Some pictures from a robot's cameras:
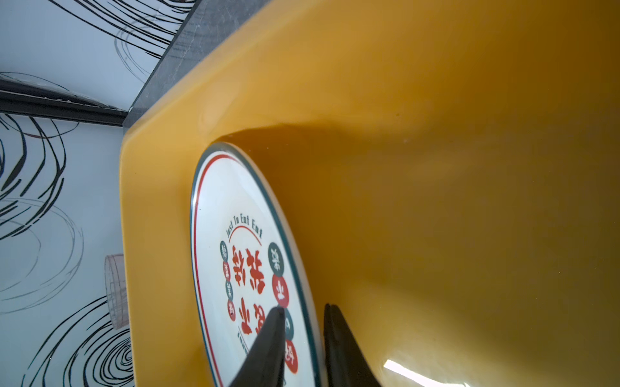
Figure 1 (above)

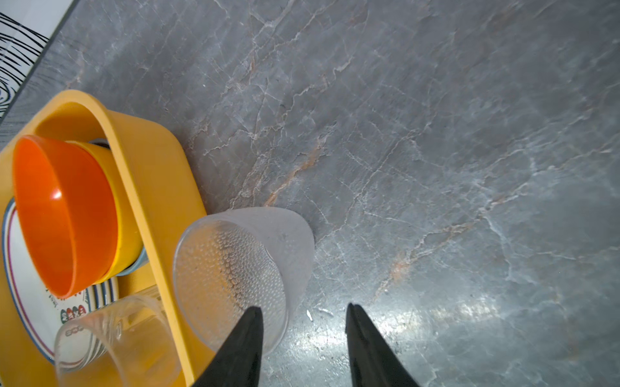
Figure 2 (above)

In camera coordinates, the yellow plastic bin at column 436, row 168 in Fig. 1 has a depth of 8.8 cm.
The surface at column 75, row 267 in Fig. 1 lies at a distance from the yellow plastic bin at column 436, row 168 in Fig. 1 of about 70.1 cm.
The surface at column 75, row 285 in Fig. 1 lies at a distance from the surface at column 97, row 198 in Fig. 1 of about 18.3 cm.
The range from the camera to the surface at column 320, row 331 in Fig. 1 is 7.6 cm.
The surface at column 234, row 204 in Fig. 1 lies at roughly 15.5 cm from the camera.
